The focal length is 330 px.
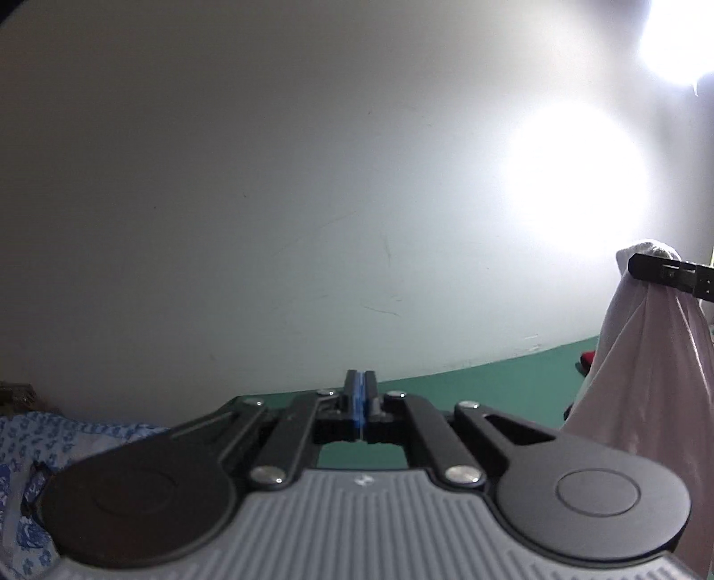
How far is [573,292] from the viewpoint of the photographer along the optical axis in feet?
1.831

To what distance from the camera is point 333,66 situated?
0.352 meters

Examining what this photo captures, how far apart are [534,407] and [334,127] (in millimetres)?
495

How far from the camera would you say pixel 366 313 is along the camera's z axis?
1.663 feet

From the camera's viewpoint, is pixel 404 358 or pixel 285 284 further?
pixel 404 358

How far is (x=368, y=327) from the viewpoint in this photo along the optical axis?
0.517m

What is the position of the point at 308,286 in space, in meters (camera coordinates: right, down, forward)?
(-0.087, -0.018, 0.475)

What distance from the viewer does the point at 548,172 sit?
453mm

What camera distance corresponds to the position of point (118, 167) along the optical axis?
351 mm

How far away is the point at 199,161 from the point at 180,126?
6.0cm

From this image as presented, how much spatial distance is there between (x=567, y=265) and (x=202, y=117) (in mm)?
633

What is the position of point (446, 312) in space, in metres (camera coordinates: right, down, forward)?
(0.125, 0.023, 0.529)

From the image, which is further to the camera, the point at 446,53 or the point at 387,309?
the point at 387,309

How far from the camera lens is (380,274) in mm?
485

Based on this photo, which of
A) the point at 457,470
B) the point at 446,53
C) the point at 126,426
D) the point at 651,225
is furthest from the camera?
the point at 651,225

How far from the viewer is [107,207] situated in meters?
0.370

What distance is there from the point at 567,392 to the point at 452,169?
1.313 feet

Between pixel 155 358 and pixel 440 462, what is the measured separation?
0.571m

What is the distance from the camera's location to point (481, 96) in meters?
0.390

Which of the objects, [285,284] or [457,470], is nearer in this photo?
[457,470]

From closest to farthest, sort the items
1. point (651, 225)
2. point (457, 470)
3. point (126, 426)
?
point (457, 470)
point (126, 426)
point (651, 225)

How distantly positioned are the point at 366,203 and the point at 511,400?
36.9 centimetres

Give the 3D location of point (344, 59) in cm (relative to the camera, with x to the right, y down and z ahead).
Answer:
(-3.2, -30.8, 34.9)
